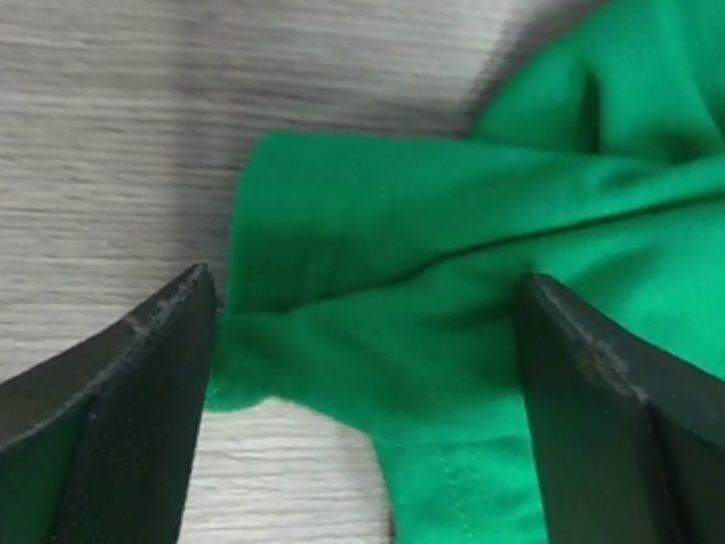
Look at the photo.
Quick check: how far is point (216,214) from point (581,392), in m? 0.087
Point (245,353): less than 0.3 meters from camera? Yes.
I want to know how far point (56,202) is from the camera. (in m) 0.155
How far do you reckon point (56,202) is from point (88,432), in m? 0.083
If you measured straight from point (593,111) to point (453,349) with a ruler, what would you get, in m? 0.054
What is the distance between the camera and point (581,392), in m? 0.104
